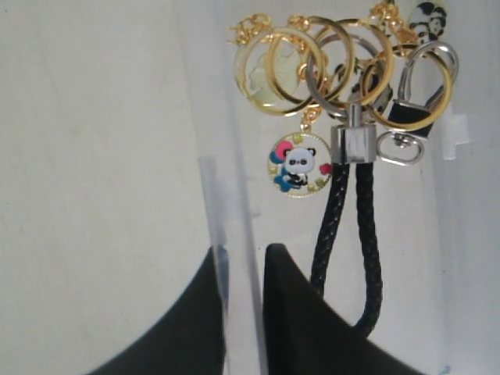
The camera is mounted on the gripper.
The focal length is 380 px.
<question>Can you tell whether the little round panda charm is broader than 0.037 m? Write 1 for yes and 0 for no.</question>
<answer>0</answer>
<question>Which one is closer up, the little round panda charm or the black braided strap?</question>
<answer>the little round panda charm</answer>
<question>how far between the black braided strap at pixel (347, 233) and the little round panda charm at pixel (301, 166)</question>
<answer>~0.114 m</answer>
